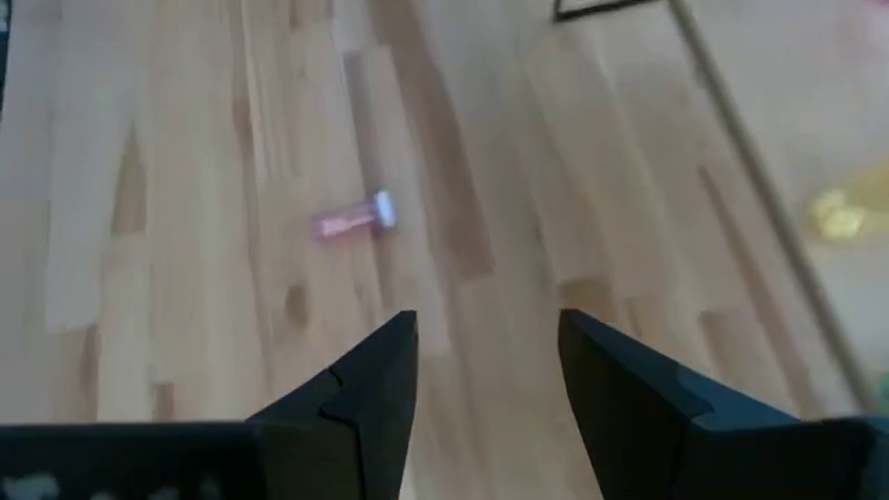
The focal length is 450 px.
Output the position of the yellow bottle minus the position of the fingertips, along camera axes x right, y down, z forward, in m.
(0.299, -0.050, 0.237)

